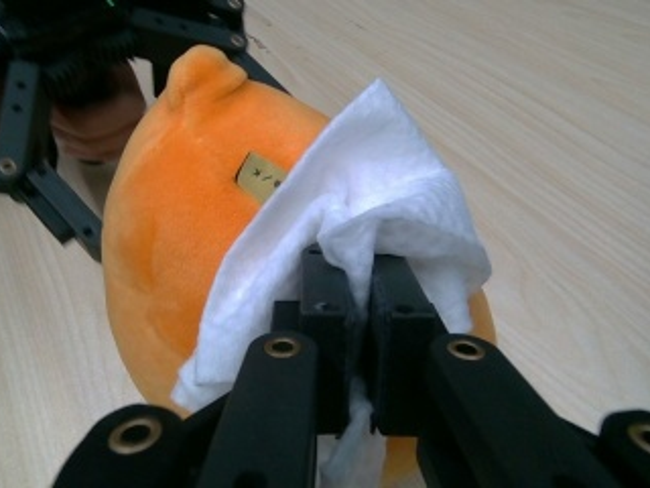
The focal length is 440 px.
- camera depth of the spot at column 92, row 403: 7.4 inches.
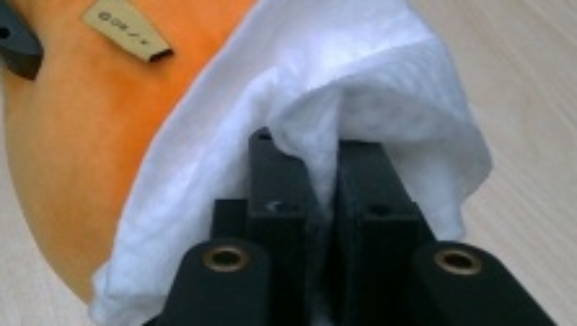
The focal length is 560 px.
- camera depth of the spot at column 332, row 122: 3.6 inches.
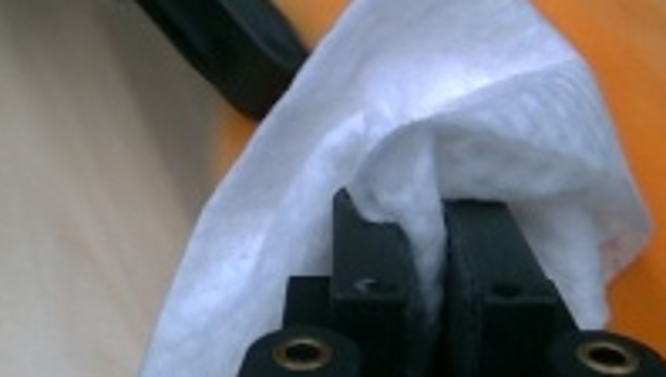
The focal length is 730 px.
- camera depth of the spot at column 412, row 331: 3.2 inches.
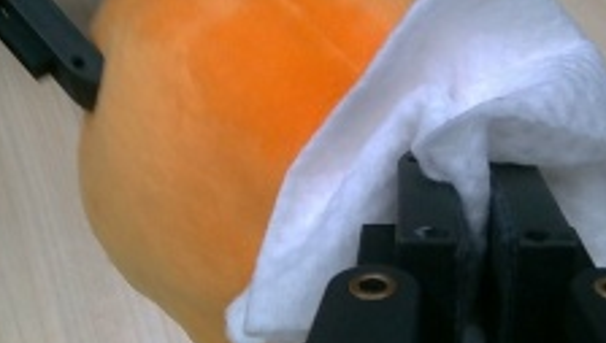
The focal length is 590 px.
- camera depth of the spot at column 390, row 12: 4.8 inches.
